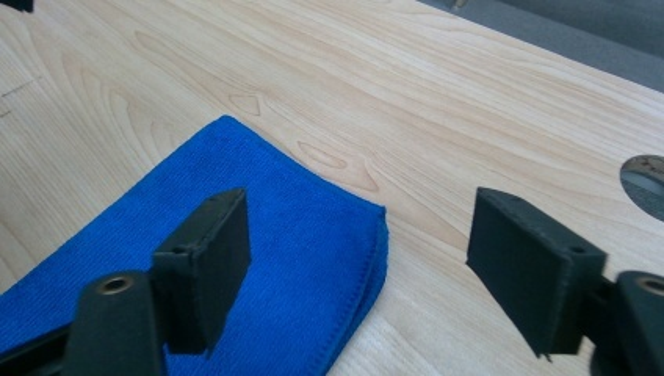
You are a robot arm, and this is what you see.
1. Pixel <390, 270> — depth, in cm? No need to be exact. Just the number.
18
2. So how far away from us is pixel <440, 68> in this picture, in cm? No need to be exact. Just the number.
26
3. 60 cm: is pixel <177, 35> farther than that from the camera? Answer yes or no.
No
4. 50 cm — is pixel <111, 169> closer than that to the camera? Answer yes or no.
Yes
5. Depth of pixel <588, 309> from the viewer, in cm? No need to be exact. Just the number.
7
